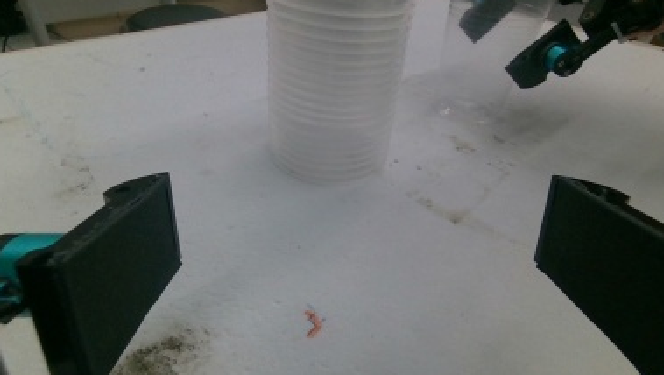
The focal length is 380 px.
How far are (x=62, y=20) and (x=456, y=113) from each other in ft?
5.87

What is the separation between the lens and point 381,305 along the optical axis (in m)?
0.15

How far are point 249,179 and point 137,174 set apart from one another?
60mm

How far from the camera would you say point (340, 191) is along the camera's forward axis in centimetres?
20.4

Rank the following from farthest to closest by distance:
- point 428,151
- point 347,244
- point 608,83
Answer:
point 608,83
point 428,151
point 347,244

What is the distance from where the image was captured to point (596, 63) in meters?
0.42

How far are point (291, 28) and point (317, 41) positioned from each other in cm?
1.4

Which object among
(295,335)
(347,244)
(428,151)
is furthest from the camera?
(428,151)

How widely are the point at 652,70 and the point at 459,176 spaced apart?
0.35 metres

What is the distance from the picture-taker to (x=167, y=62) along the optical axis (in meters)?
0.33

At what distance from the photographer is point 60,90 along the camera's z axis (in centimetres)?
27.1

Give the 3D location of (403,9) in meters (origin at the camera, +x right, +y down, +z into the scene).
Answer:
(0.032, -0.079, 0.168)

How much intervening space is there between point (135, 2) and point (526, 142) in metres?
1.87

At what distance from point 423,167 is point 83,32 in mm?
1853

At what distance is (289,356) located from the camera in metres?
0.13

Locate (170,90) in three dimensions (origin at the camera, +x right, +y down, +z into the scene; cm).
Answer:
(-12.2, -7.4, 28.4)

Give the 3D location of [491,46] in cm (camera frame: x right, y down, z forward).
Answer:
(11.0, -9.7, 26.3)

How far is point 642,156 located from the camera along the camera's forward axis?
26.2 cm

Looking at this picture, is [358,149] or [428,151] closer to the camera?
[358,149]

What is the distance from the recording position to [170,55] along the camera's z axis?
0.34 meters

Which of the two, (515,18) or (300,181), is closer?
(300,181)

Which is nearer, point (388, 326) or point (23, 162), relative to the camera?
point (388, 326)

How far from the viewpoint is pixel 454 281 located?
162 millimetres
